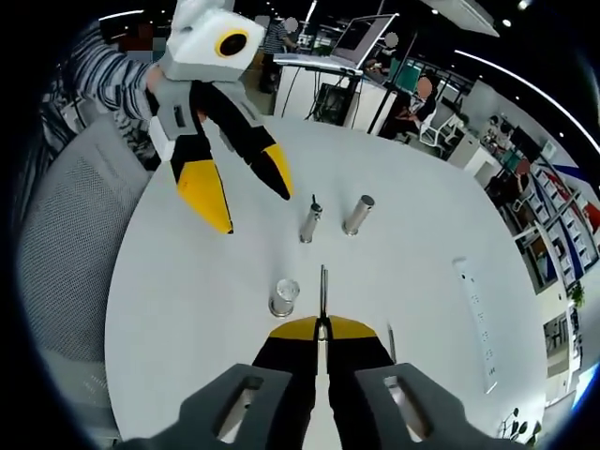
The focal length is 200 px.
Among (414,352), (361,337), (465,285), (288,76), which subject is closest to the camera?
(361,337)

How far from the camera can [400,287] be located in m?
0.259

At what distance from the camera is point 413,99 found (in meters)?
1.723

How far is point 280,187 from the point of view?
15.8 centimetres

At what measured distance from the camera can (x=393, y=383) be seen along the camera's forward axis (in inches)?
1.81

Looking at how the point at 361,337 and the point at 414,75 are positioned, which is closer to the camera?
the point at 361,337

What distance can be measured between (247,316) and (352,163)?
0.365 metres

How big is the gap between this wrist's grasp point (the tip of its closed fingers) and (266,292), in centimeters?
10.3

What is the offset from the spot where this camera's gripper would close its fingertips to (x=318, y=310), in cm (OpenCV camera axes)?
(0.2, 3.1, 8.8)

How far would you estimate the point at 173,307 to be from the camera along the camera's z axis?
0.168 meters

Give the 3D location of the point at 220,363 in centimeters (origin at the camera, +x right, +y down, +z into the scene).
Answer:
(-9.3, 13.5, 15.1)

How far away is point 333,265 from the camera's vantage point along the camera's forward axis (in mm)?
254

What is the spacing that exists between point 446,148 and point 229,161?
12.424 ft

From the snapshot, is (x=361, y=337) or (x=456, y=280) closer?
(x=361, y=337)

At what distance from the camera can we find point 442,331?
22.7cm

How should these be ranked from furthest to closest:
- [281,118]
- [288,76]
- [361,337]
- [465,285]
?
[288,76], [281,118], [465,285], [361,337]

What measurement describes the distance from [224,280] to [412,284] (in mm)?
259

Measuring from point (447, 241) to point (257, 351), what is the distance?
40.2 cm

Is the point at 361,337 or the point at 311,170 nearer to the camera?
the point at 361,337

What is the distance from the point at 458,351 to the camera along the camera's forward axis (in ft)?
0.685

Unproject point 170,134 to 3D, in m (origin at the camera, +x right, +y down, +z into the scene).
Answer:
(-0.086, -0.058, 0.086)

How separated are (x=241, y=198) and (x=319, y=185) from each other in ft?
0.446

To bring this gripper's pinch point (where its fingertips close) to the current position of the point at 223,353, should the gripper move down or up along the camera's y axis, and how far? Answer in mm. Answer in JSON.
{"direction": "down", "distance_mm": 65}

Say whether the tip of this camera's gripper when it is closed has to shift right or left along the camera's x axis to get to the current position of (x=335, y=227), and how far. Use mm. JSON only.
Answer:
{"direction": "right", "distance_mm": 29}

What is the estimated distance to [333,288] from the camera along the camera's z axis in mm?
235

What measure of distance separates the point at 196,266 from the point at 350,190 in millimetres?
281

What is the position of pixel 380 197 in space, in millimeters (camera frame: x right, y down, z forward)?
(132, -63, 369)
